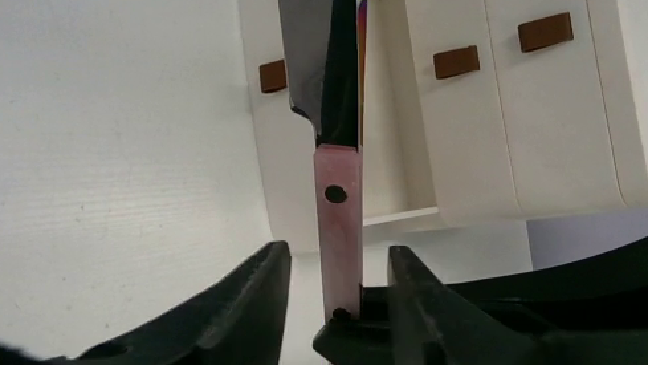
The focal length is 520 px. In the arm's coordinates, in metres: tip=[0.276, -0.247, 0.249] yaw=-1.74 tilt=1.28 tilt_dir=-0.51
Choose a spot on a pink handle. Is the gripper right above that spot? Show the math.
Pink handle: at (334, 202)
Spot straight below the gripper: (339, 254)
Gap right in the image: about -0.011 m
Gap up in the image: about 0.012 m
Image right, in the arm's axes = (cos(yaw), sin(yaw)) = (cos(-1.74), sin(-1.74)) = (-0.168, -0.986)
Image up, in the arm's axes = (-sin(yaw), cos(yaw)) = (0.986, -0.168)
Move = gap right * image right + gap up * image up = -0.011 * (-0.168, -0.986) + 0.012 * (0.986, -0.168) = (0.014, 0.009) m
Goal = tip + move = (0.276, -0.247) + (0.014, 0.009) = (0.290, -0.238) m
Length of the move = sqrt(0.014^2 + 0.009^2) = 0.017 m
Lined up (within 0.02 m)? 0.017 < 0.02, so yes
